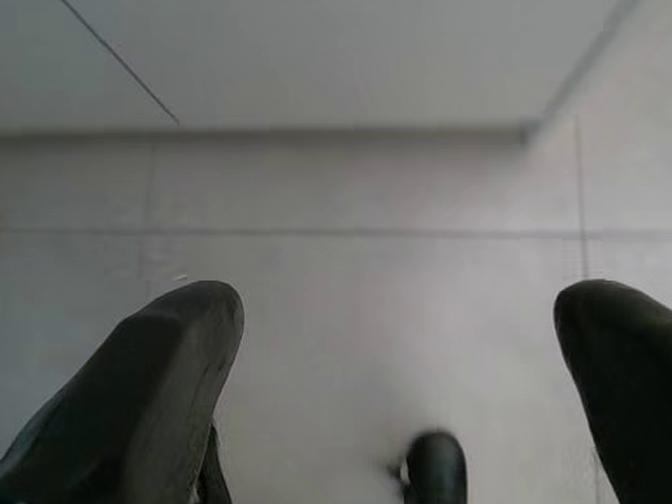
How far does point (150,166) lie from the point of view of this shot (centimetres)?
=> Close to 71.3 centimetres.
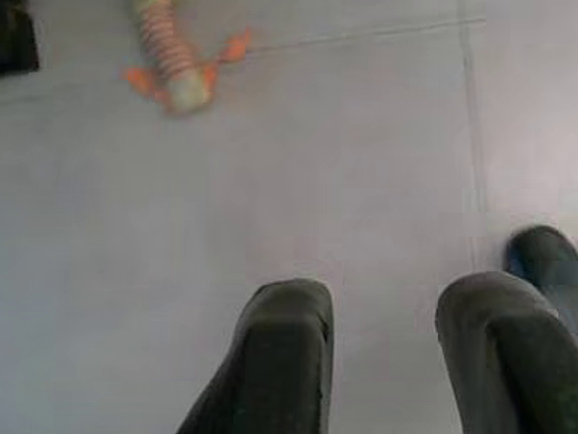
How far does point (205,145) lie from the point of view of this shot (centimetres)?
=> Close to 66.0 centimetres.
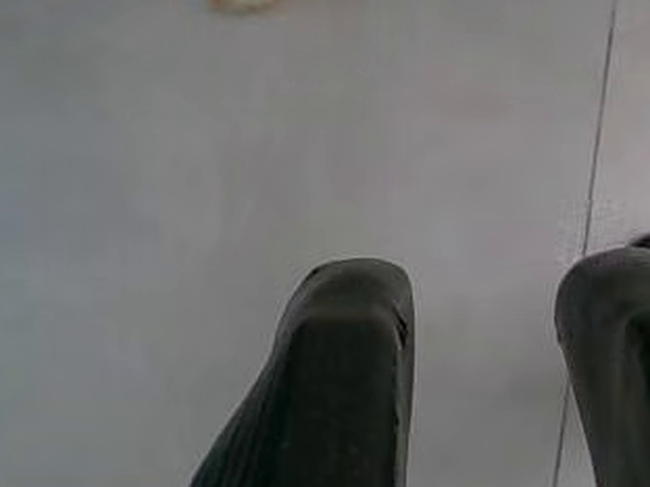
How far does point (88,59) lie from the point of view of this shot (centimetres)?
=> Close to 72.2 centimetres.
